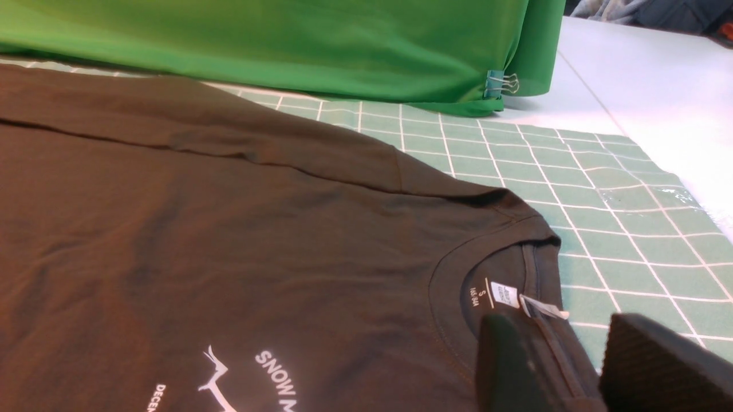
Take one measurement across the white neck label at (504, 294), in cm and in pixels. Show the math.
True span ≈ 1.9 cm
Endpoints: (491, 291), (517, 298)
Apparent span = √((517 - 491)² + (298 - 291)²) = 27 px
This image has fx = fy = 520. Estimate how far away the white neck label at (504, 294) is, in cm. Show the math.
Depth = focal length · true span / apparent span = 520 · 1.9 / 27 = 36.6 cm
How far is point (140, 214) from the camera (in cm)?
39.7
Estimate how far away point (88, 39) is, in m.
0.601
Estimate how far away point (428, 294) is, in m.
0.363
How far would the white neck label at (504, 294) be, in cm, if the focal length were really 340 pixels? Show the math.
Depth = focal length · true span / apparent span = 340 · 1.9 / 27 = 23.9 cm
